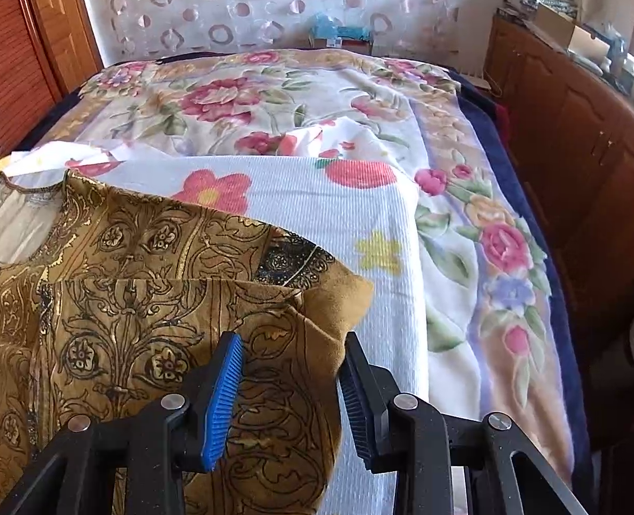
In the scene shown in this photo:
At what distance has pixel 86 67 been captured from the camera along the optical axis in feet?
4.658

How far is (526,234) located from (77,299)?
2.275ft

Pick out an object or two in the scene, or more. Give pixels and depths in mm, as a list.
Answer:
- white flowered towel [317, 230]: 186 mm

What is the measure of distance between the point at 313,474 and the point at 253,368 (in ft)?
0.159

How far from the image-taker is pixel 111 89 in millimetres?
894

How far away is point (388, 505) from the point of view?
10.3cm

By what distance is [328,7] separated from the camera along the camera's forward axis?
4.464ft

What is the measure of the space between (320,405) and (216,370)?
0.143 feet

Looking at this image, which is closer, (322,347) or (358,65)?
(322,347)

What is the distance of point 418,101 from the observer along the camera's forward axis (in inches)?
32.45

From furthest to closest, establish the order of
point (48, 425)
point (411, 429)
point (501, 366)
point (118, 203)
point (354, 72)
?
point (354, 72) > point (501, 366) > point (118, 203) > point (48, 425) > point (411, 429)

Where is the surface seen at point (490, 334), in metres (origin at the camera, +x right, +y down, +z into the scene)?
(0.268, 0.115, 0.437)

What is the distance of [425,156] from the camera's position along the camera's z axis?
0.666 meters

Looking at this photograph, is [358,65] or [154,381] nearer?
[154,381]

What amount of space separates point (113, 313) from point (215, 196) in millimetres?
104

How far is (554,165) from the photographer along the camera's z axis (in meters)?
1.003

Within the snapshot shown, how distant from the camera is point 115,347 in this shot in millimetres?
122

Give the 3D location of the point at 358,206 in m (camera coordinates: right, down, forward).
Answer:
(0.026, -0.032, 0.200)
